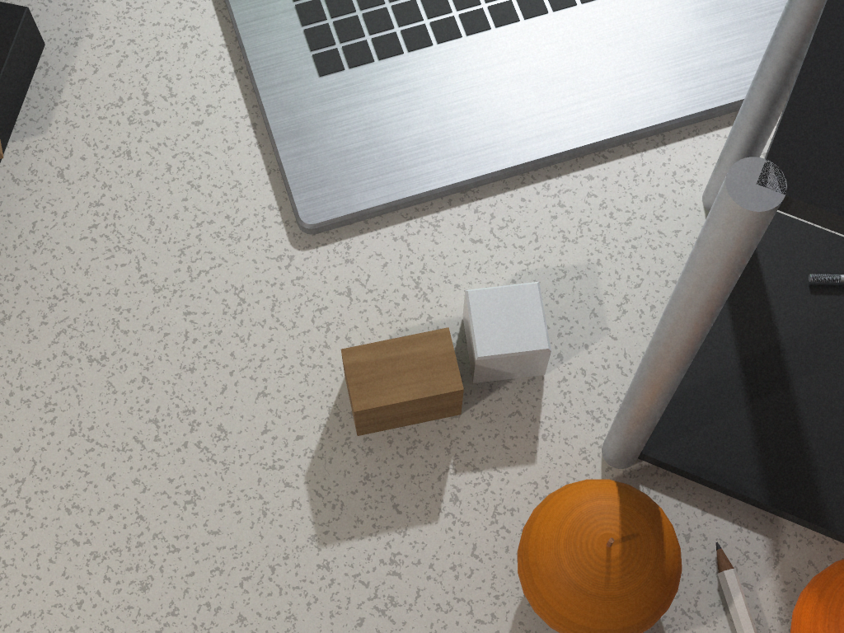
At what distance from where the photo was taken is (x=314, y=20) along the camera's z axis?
850 mm

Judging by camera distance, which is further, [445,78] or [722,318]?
[445,78]

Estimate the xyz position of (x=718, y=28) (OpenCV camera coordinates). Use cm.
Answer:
(18.4, -17.9, 85.1)

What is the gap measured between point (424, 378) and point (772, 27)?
327 millimetres

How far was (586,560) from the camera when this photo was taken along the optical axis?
0.665 metres

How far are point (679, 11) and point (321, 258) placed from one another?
10.82 inches

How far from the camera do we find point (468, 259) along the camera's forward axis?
806mm

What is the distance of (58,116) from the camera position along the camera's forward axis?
839 millimetres

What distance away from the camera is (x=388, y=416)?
0.744 m

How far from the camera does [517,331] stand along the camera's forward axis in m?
0.745

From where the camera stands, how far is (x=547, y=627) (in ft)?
2.386

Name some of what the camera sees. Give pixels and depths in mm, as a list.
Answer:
- cube [506,332]: 744 mm
- block [403,381]: 730 mm

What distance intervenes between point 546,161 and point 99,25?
29.6 centimetres

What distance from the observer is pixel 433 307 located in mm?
794

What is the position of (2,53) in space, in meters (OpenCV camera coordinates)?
(-0.248, -0.155, 0.807)

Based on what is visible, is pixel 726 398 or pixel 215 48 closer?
pixel 726 398

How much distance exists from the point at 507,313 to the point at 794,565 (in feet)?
0.678
